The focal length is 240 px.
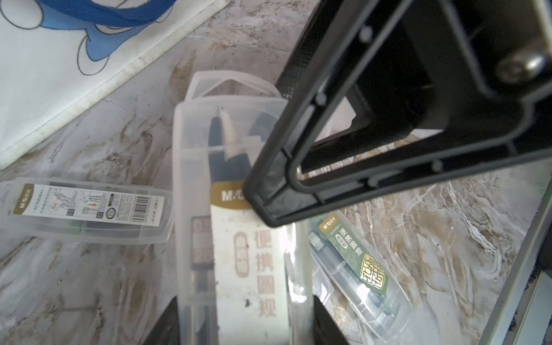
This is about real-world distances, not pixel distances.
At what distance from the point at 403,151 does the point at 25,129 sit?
0.29 m

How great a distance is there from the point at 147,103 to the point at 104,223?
12.0 cm

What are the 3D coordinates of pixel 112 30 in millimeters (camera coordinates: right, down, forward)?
(-153, -124, 206)

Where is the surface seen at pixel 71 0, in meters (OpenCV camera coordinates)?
(-0.140, -0.111, 0.149)

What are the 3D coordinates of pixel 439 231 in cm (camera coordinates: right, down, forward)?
(16.9, 5.8, 26.9)

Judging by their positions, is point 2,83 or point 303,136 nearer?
point 303,136

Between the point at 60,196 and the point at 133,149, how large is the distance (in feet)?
0.23

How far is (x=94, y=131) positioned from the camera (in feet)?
0.70

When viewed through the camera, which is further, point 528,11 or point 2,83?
point 2,83

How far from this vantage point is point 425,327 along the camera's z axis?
0.23m

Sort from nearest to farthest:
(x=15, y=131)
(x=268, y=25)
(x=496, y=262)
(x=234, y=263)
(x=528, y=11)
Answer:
(x=528, y=11), (x=234, y=263), (x=15, y=131), (x=496, y=262), (x=268, y=25)

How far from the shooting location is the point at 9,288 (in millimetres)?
156

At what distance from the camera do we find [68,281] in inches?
6.61

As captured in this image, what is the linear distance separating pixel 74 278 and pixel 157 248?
0.210 feet

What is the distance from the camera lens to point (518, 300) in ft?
0.86

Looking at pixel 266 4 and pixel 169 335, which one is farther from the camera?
pixel 266 4

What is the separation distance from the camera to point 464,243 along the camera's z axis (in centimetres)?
27.1

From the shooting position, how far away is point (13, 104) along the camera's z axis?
0.17 metres

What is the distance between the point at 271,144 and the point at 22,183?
248 mm

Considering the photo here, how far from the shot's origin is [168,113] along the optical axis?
23.9 cm

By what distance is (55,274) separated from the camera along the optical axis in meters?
0.17

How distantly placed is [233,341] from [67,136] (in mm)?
244

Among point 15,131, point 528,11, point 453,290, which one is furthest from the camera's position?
point 453,290
